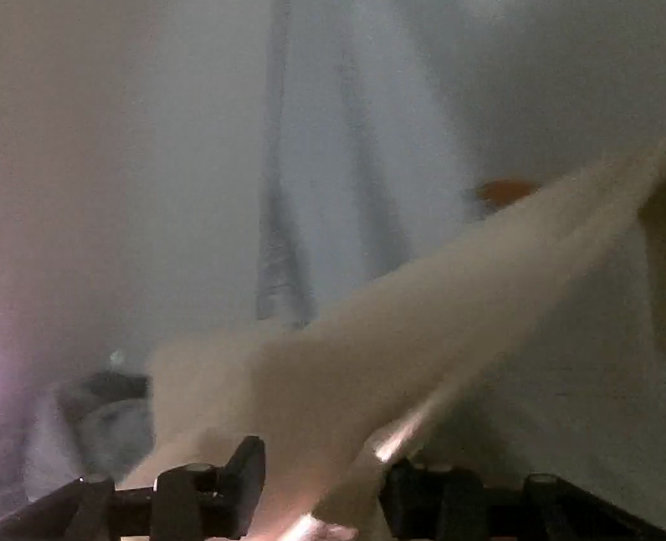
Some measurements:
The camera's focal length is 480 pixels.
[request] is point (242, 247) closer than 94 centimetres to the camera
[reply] yes
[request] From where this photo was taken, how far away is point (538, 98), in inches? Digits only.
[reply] 15.0
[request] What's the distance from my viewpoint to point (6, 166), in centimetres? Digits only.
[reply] 39.2
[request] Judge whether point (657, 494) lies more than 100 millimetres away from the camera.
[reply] yes
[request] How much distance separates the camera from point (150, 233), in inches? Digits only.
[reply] 20.6
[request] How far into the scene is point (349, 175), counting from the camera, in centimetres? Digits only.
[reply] 52.6
